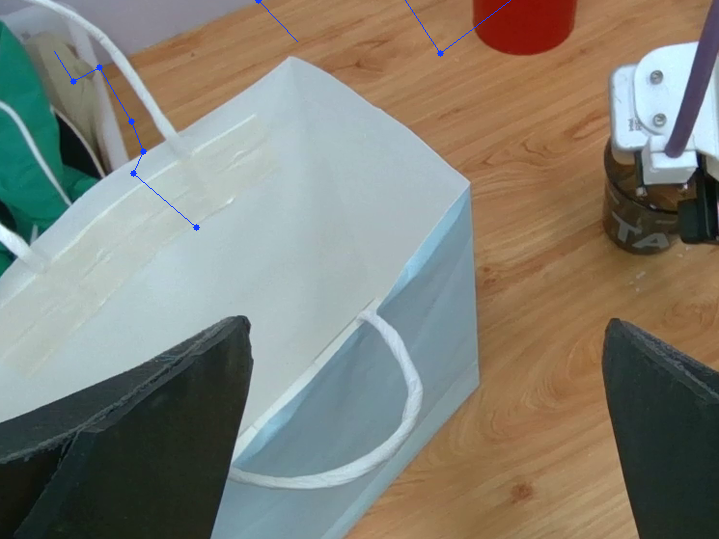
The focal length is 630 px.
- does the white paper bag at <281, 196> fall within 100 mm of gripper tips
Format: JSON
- {"result": false}
